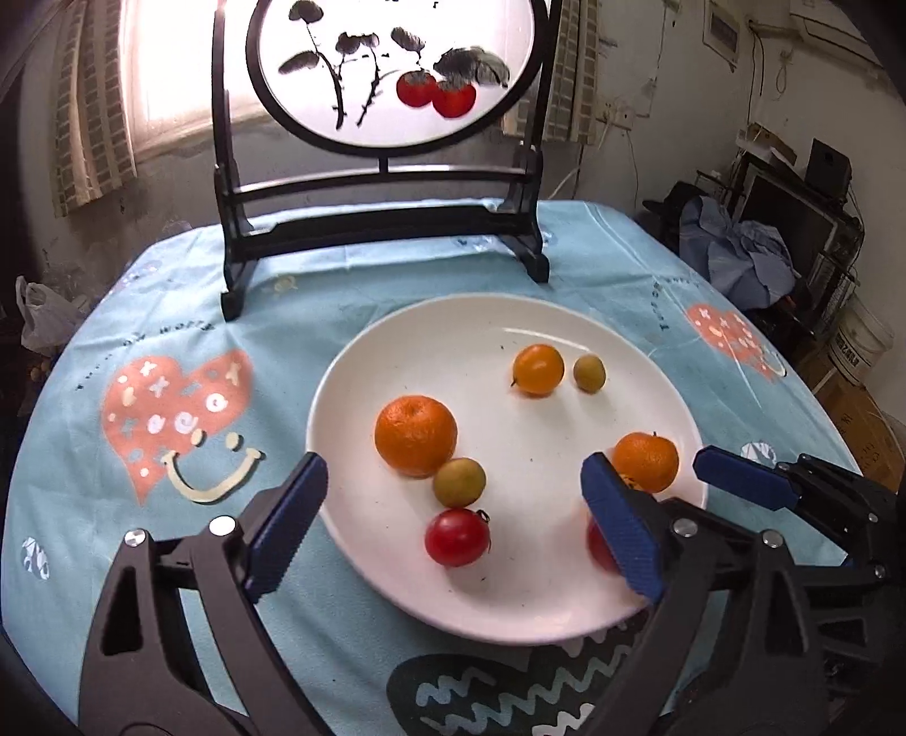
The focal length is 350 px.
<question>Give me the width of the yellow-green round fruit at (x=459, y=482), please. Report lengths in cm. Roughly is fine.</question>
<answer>3 cm</answer>
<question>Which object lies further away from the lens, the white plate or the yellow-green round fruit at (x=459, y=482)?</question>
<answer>the white plate</answer>
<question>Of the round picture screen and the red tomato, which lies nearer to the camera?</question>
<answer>the red tomato</answer>
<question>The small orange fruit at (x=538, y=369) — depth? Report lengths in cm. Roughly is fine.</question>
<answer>24 cm</answer>
